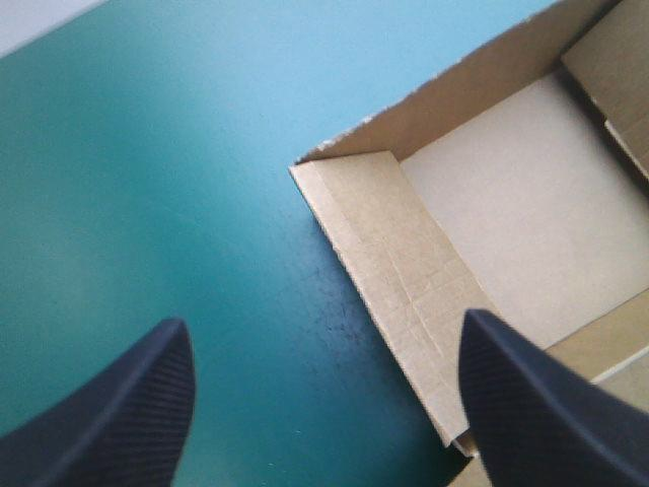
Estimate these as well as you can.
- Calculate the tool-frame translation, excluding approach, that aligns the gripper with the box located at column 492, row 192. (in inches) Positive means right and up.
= (5.3, -1.9)
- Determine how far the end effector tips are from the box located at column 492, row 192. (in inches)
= 12.0
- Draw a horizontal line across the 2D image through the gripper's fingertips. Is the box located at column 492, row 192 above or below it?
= above
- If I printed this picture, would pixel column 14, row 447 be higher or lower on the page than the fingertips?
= lower
